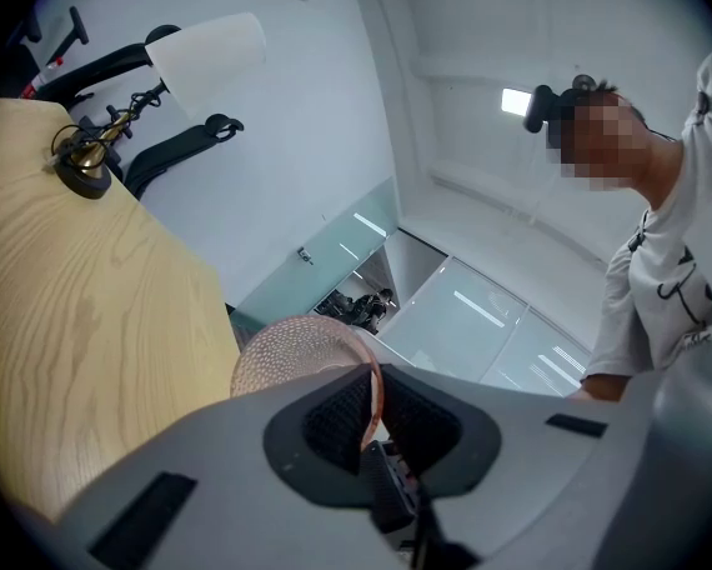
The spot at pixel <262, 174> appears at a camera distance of 122cm.
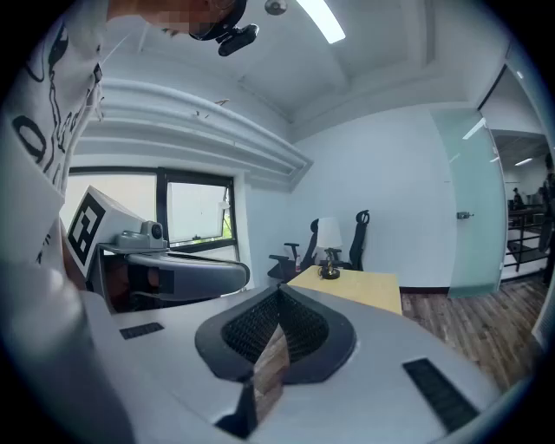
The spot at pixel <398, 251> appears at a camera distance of 128cm.
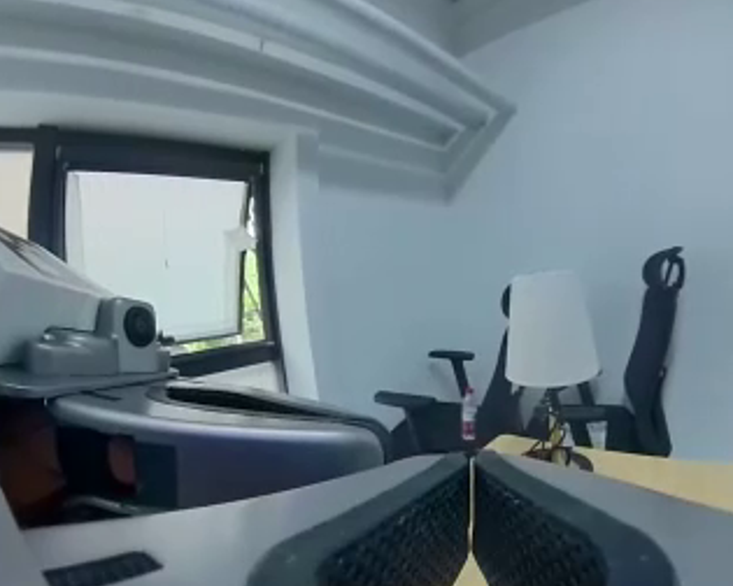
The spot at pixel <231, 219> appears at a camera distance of 172cm.
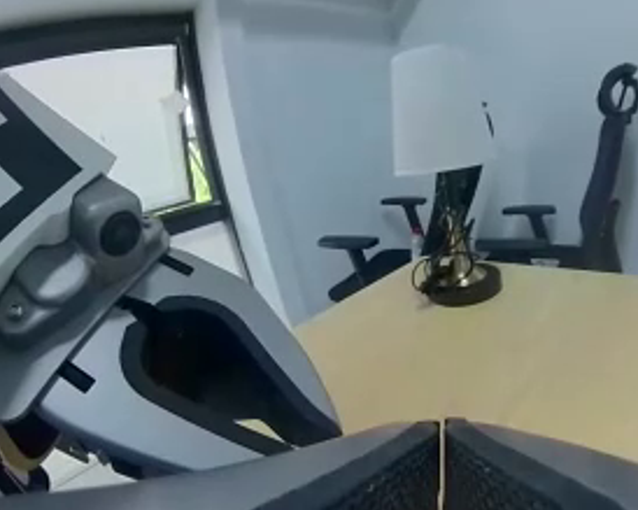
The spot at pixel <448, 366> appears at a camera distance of 38cm.
